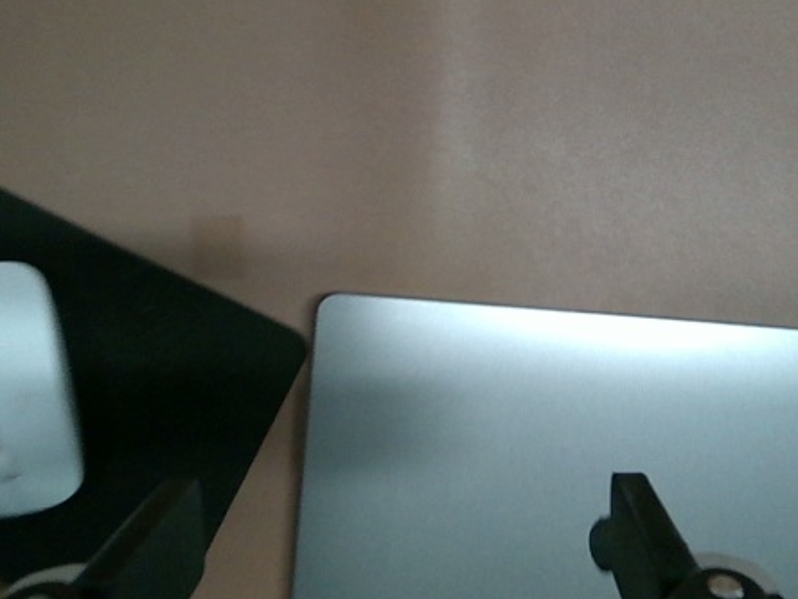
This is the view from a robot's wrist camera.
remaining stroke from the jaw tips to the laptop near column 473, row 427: 16 centimetres.
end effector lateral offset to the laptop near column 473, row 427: Right by 2 centimetres.
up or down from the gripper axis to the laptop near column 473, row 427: Down.
